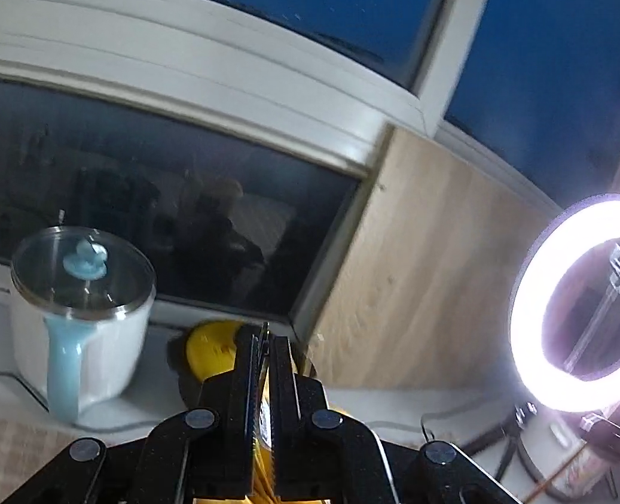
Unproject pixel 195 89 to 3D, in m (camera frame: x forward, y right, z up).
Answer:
(0.371, -0.124, 0.183)

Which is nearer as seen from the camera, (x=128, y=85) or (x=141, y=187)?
(x=128, y=85)

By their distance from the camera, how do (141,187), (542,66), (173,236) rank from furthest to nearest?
(542,66) → (173,236) → (141,187)

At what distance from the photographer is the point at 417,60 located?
47.4 centimetres

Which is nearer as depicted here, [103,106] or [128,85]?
[128,85]

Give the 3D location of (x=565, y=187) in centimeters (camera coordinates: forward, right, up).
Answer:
(76.5, 65.9, 16.0)

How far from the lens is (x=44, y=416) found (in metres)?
0.301

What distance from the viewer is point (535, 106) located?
0.611 meters

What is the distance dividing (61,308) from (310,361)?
365 mm

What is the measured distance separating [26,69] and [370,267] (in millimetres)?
525

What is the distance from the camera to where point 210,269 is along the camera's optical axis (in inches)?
22.37

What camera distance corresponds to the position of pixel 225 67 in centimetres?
37.2

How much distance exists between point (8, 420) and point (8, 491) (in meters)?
0.090

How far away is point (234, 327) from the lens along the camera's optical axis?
45.0 cm

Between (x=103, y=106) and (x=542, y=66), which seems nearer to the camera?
(x=103, y=106)

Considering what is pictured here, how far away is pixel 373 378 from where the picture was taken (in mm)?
623

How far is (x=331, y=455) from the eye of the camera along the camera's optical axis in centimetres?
7.3

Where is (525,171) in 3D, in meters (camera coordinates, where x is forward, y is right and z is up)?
(0.683, 0.469, 0.169)

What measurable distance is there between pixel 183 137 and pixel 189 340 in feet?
0.864

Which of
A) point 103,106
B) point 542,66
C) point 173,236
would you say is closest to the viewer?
point 103,106

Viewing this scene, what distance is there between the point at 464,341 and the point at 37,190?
795 mm

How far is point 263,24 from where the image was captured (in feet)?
1.198

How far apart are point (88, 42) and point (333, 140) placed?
320 millimetres
